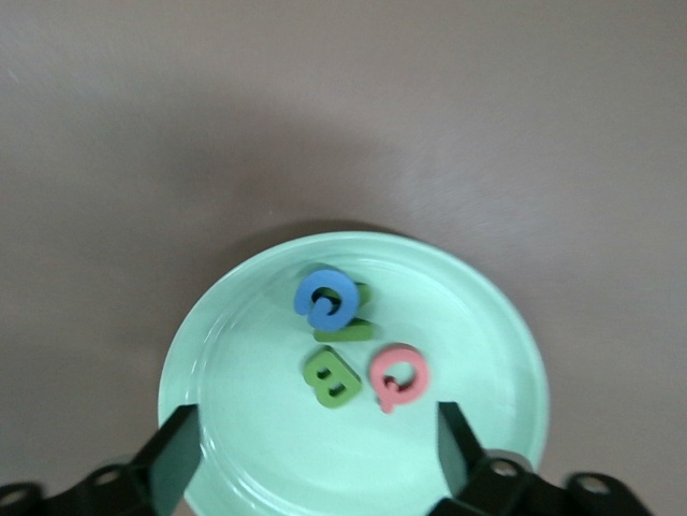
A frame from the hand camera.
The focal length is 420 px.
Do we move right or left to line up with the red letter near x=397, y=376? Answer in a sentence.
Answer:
The lateral correction needed for the red letter near x=397, y=376 is to the right.
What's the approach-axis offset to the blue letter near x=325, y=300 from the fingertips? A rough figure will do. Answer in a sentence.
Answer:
The forward distance from the fingertips along the approach axis to the blue letter near x=325, y=300 is 2 inches.
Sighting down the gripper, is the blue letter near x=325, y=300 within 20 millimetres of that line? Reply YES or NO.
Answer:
NO
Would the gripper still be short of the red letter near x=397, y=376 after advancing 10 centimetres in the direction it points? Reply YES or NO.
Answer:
NO
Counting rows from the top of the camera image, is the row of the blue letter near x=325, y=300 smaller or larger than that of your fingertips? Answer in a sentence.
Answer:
The row number is smaller for the blue letter near x=325, y=300.
